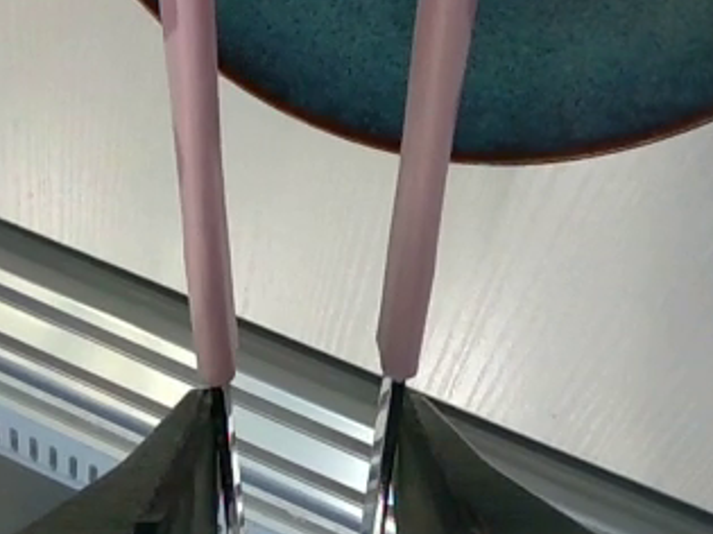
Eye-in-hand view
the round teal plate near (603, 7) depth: 21 cm
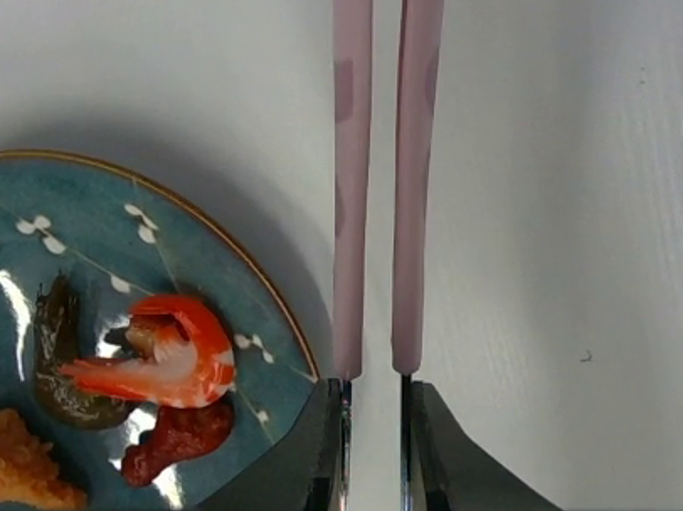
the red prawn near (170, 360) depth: 26 cm
